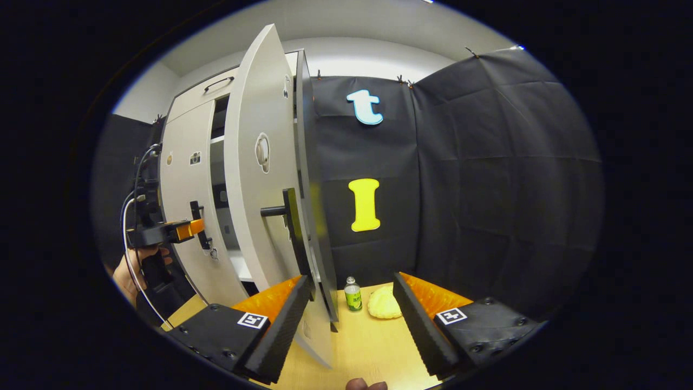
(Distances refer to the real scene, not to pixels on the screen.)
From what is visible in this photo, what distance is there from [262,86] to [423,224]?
3.697 ft

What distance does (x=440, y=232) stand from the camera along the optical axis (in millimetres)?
917

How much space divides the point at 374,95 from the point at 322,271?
3.787 ft

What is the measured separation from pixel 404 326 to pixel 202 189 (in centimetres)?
84.9

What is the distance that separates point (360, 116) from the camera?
0.921 metres

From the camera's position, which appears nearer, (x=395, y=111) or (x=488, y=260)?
(x=488, y=260)

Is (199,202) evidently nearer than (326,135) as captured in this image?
Yes

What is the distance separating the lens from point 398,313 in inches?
19.87

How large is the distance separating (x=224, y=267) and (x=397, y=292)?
19.35 inches

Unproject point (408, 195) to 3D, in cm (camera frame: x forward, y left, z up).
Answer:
(103.9, -38.1, 2.9)

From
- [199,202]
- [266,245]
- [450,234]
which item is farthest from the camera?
[450,234]

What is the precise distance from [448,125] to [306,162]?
2.850 feet

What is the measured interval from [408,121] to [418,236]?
2.902ft

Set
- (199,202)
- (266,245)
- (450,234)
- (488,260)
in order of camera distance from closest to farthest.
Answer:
(266,245)
(199,202)
(488,260)
(450,234)

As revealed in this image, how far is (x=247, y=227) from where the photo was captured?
13.0 cm

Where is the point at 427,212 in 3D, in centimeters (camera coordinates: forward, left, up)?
(100.8, -50.2, -9.4)

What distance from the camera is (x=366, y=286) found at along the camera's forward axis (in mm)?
1044

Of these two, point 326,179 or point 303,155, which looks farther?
point 326,179

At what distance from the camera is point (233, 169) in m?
0.123

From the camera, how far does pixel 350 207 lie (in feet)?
3.181

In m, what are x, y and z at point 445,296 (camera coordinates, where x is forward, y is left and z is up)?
(0.087, -0.066, -0.074)

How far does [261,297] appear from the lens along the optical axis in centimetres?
9.5

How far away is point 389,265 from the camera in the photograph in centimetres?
106.2
